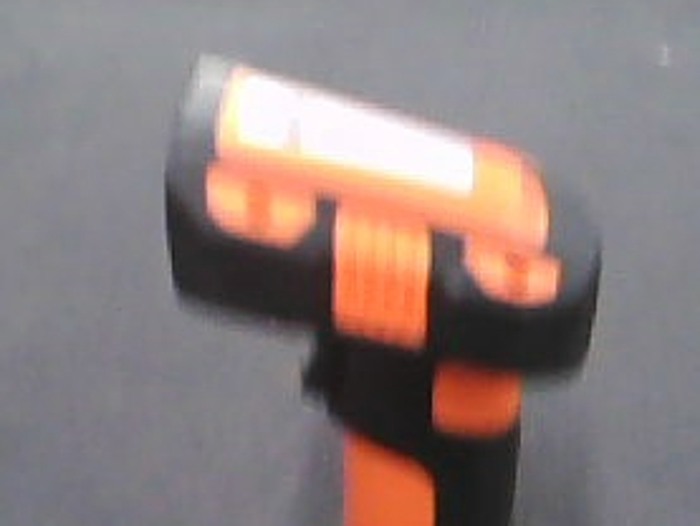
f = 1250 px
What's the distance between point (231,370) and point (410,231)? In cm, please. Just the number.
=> 23.9
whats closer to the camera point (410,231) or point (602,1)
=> point (410,231)
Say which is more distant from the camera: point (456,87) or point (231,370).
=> point (456,87)
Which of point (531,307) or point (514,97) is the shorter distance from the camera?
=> point (531,307)
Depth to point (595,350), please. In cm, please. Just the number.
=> 50.9
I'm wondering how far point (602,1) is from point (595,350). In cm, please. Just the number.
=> 36.6
